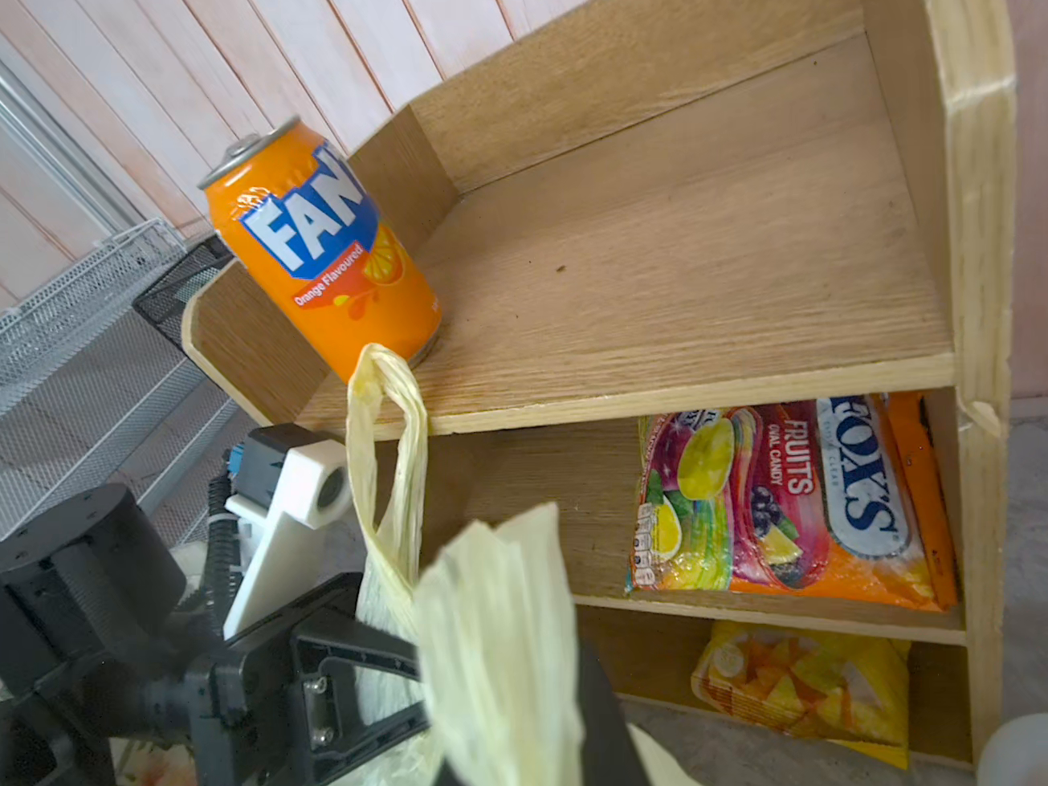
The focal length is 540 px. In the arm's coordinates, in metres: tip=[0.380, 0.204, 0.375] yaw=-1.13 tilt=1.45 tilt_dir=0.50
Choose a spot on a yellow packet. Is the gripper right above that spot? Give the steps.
Yellow packet: at (806, 682)
Spot straight below the gripper: (613, 761)
Offset right in the image ≈ 0.040 m
Offset up in the image ≈ 0.126 m
Image right, in the arm's axes = (cos(yaw), sin(yaw)) = (cos(-1.13), sin(-1.13)) = (0.427, -0.904)
Image up, in the arm's axes = (-sin(yaw), cos(yaw)) = (0.904, 0.427)
Move = offset right × image right + offset up × image up = 0.040 × (0.427, -0.904) + 0.126 × (0.904, 0.427) = (0.131, 0.018) m
Target = tip + move = (0.380, 0.204) + (0.131, 0.018) = (0.511, 0.222) m
Length of the move = √(0.131² + 0.018²) = 0.132 m
Lined up (within 0.02 m)? 0.132 ≥ 0.02, so no
